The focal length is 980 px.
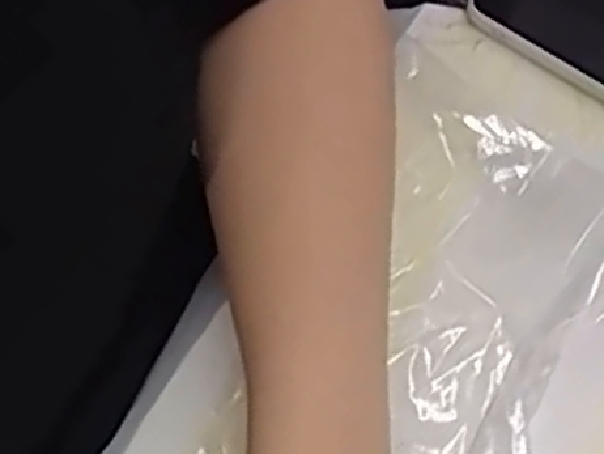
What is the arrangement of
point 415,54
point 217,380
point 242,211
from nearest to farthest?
1. point 242,211
2. point 217,380
3. point 415,54

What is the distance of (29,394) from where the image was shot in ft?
1.438

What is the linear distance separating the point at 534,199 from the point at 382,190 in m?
0.083

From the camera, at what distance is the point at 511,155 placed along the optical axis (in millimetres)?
428

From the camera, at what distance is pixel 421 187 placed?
1.384ft

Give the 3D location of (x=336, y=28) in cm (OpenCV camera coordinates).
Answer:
(1.4, -7.7, 38.1)

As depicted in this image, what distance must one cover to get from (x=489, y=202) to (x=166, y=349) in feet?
0.507

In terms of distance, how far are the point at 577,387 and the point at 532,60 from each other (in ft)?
0.515

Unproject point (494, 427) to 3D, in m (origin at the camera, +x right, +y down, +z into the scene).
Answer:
(0.077, 0.080, 0.387)

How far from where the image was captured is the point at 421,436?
1.291ft

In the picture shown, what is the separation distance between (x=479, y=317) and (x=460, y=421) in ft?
0.151

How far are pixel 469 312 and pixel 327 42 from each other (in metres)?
0.128

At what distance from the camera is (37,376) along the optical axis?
0.437m

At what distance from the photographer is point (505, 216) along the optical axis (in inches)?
16.85

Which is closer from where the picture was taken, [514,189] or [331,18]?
[331,18]

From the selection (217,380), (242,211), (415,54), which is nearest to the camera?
(242,211)

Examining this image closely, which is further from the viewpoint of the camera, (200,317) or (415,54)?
(415,54)

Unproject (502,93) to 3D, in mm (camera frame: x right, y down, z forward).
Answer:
(93, -62, 451)

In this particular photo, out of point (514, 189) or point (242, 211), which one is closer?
point (242, 211)

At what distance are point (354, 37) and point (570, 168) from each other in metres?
0.112

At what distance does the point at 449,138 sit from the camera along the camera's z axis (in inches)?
17.09

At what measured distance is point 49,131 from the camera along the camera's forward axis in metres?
0.407

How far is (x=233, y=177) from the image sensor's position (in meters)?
0.362
